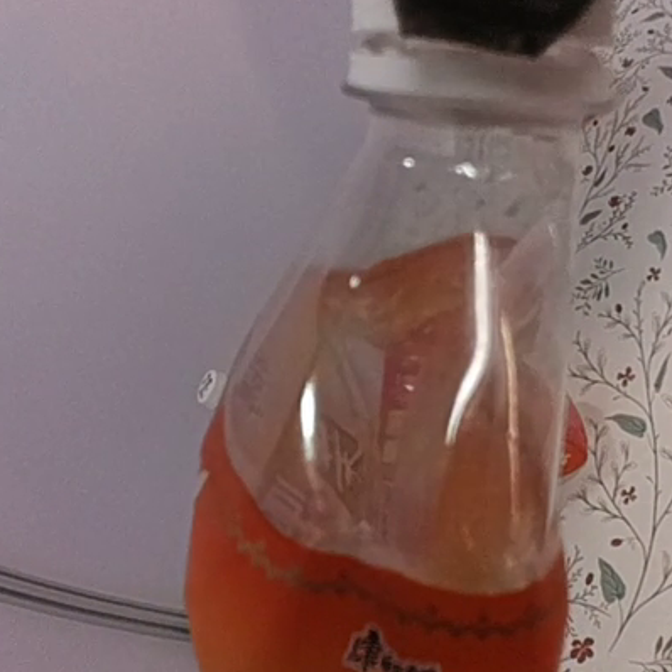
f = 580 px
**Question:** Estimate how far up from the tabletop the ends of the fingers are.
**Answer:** The drop is 29.3 centimeters.

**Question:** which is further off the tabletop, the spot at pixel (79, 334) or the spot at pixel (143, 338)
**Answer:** It's the spot at pixel (79, 334).

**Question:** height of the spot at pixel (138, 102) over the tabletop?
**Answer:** It's 33.4 centimeters up.

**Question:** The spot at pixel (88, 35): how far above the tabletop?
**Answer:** Its height is 42.6 centimeters.

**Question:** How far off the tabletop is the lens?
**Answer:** The camera is at 36.6 centimeters.

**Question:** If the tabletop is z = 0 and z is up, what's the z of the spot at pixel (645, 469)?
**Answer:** It's 0.0 centimeters up.

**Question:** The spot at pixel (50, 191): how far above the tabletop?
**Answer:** Its height is 37.4 centimeters.

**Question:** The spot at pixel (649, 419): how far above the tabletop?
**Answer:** Its height is 0.0 centimeters.

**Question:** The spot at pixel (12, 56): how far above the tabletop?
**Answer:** It's 48.8 centimeters up.

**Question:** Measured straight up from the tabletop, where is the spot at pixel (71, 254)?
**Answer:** It's 32.2 centimeters up.

